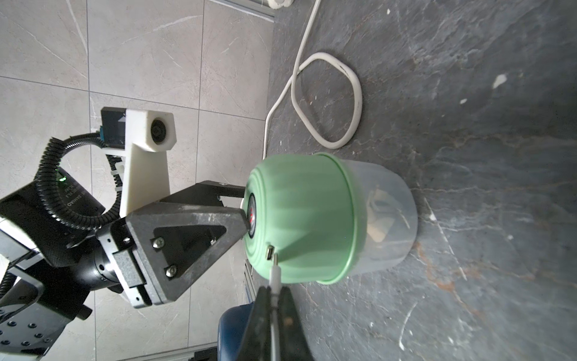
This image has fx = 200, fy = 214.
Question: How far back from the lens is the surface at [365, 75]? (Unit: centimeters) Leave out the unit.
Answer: 19.7

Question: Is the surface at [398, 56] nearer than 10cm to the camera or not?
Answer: no

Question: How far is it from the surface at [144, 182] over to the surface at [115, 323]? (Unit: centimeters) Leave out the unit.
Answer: 69.7

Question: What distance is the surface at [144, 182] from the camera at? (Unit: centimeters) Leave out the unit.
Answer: 15.9

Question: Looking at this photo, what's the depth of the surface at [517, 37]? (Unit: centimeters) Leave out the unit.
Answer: 10.0

